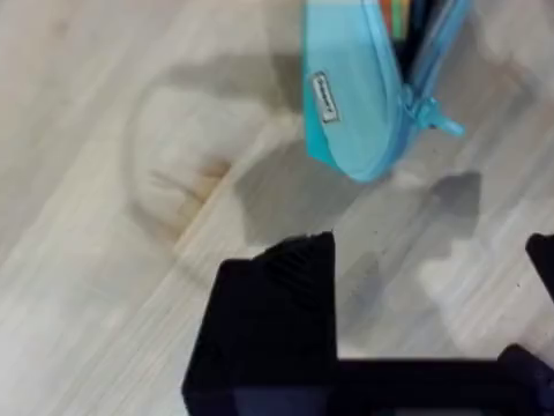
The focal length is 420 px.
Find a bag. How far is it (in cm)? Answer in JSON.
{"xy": [369, 109], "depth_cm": 24.9}
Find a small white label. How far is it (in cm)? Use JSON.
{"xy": [321, 87], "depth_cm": 27.5}
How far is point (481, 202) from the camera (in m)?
0.35
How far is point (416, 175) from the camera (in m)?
0.34
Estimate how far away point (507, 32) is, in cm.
32.5
